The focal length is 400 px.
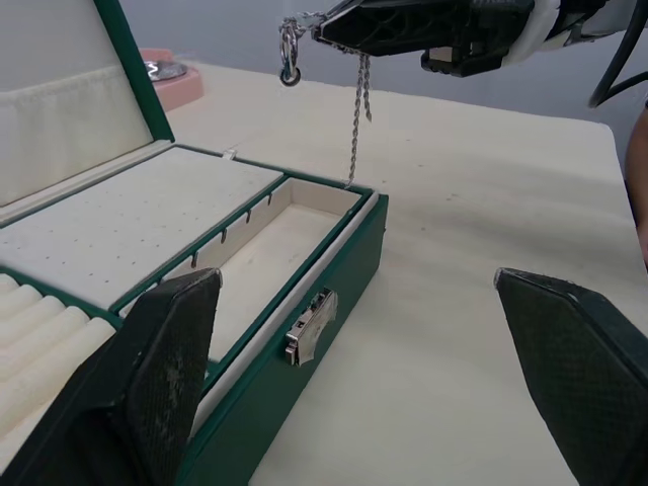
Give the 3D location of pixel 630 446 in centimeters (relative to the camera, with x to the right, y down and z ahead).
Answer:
(4.7, 3.1, 6.0)

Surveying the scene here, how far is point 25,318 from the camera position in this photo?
0.16m

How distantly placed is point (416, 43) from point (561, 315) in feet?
0.53

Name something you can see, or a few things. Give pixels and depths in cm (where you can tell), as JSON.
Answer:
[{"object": "tray", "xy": [153, 228], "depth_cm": 21.7}, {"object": "thin silver chain", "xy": [356, 122]}]

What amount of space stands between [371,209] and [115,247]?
0.14 meters

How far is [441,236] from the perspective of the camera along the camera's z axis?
315 millimetres

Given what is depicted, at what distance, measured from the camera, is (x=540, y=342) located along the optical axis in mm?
82

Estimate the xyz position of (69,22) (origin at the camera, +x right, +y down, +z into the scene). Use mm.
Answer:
(-162, -139, 251)

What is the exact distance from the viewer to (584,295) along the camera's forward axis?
2.90 inches

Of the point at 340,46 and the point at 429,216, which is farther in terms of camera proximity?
the point at 429,216

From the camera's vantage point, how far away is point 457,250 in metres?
0.30

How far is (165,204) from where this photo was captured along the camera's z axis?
0.779 feet

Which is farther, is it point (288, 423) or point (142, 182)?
point (142, 182)

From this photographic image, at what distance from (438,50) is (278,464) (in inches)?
8.31

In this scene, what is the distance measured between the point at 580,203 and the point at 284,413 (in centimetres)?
33.9

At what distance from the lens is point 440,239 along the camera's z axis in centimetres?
31.1

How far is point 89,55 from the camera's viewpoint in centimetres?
26.1

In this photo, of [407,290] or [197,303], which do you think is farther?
[407,290]
